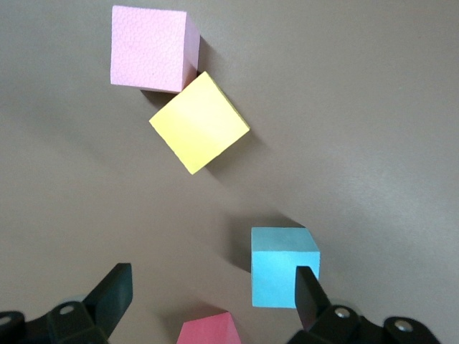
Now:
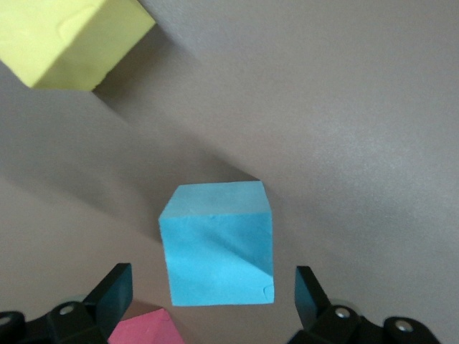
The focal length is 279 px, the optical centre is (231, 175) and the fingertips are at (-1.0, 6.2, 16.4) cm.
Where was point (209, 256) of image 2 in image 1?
[279, 276]
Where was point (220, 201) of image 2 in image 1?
[285, 242]
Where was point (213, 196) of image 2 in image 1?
[279, 238]
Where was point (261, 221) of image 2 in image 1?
[313, 257]
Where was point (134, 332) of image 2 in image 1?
[210, 328]
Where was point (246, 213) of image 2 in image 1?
[304, 251]
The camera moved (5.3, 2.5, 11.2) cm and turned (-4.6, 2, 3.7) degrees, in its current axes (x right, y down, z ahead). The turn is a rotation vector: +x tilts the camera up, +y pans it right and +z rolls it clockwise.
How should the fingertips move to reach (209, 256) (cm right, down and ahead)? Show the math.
Match in image 1: (279, 276)
Lens distortion: small
Without the rotation = (279, 276) rotated by (4.6, -2, -3.7) degrees = (273, 248)
Shift in x = 273 - 209 = 64 px
Pixels from centre = 273 - 231 = 42 px
Depth = (focal length · move right - pixels from centre · move ahead) / shift = (279 · 5.3 - 42 · 11.2) / 64 = (1478.7 - 470.4) / 64 = 1008.3 / 64 = 15.8 cm
Right of the camera = (x - centre x) · depth / focal length = (209 - 231) · 15.8 / 279 = -1.2 cm
Down from the camera = (y - centre y) · depth / focal length = (256 - 175) · 15.8 / 279 = 4.6 cm
From the fingertips = (right, down, depth) - fingertips = (-1.2, 4.6, 15.8) - (-1.0, 6.2, 16.4) = (-0.2, -1.6, -0.6) cm
Would the fingertips close on that exact spot? maybe
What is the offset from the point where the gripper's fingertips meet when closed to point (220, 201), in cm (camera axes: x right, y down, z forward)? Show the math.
Match in image 1: (285, 242)
Lens distortion: small
Without the rotation = (285, 242) rotated by (4.6, -2, -3.7) degrees = (278, 215)
Shift in x = 278 - 220 = 58 px
Pixels from centre = 278 - 231 = 47 px
Depth = (focal length · move right - pixels from centre · move ahead) / shift = (279 · 5.3 - 47 · 11.2) / 58 = (1478.7 - 526.4) / 58 = 952.3 / 58 = 16.4 cm
Right of the camera = (x - centre x) · depth / focal length = (220 - 231) · 16.4 / 279 = -0.6 cm
Down from the camera = (y - centre y) · depth / focal length = (201 - 175) · 16.4 / 279 = 1.5 cm
From the fingertips = (right, down, depth) - fingertips = (-0.6, 1.5, 16.4) - (-1.0, 6.2, 16.4) = (0.4, -4.7, 0.0) cm
Would the fingertips close on that exact spot? no
